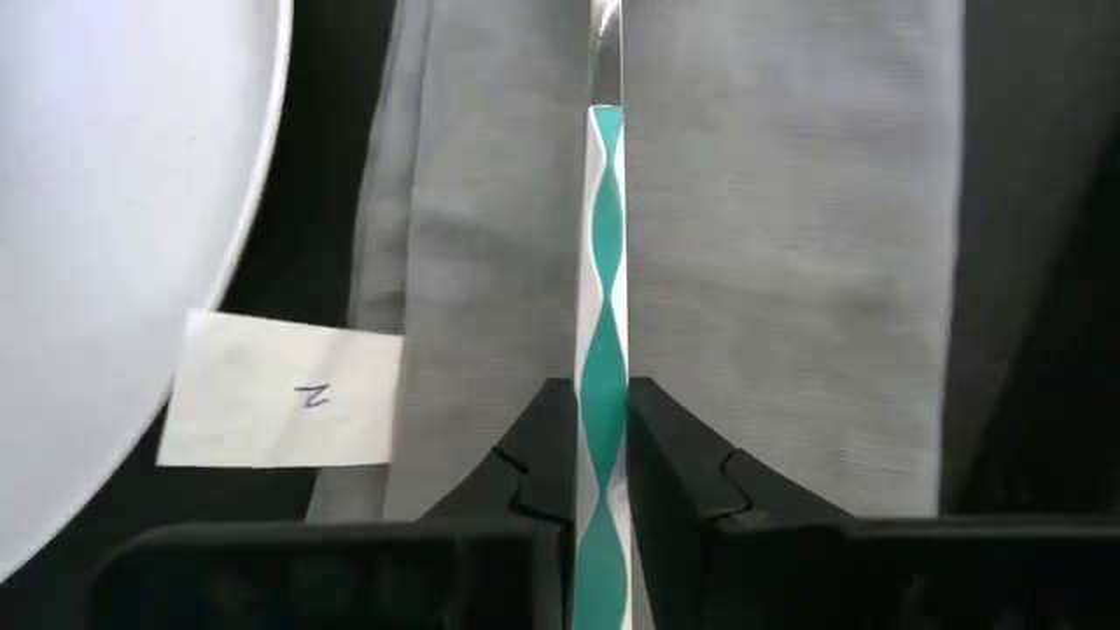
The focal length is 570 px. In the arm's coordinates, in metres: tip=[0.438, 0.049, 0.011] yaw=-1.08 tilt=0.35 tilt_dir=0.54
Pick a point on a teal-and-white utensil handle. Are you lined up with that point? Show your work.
Teal-and-white utensil handle: pixel (602, 263)
Spot straight below the gripper: (608, 400)
Gap right in the picture ≈ -0.002 m
Gap up in the picture ≈ 0.028 m
Picture right, in the arm's axes = (cos(yaw), sin(yaw)) = (cos(-1.08), sin(-1.08)) = (0.471, -0.882)
Picture up, in the arm's axes = (-sin(yaw), cos(yaw)) = (0.882, 0.471)
Move = gap right × picture right + gap up × picture up = -0.002 × (0.471, -0.882) + 0.028 × (0.882, 0.471) = (0.024, 0.015) m
Target = tip + move = (0.438, 0.049) + (0.024, 0.015) = (0.462, 0.064) m
Length of the move = √(0.024² + 0.015²) = 0.028 m
Lined up (within 0.02 m)? 0.028 ≥ 0.02, so no
